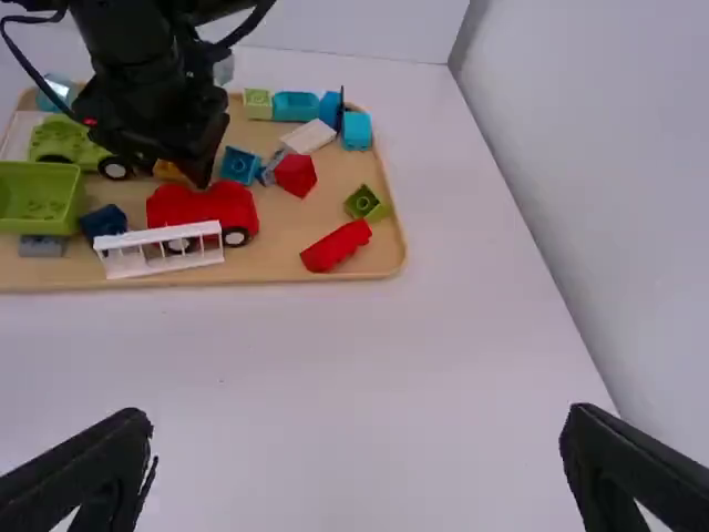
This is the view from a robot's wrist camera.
If the centre marker had to be moved to sit on the red car near [225, 202], should the marker go right or left? Format: JSON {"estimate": "left"}
From the wrist camera's view, on which side of the gripper, right or left, could another object sit without sharing the red car near [225, 202]'s side? Format: JSON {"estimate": "right"}
If one sentence says the green box near [40, 193] is not left of centre and another says the green box near [40, 193] is not right of centre, which sentence is wrong, the second or the first? Format: JSON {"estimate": "the first"}
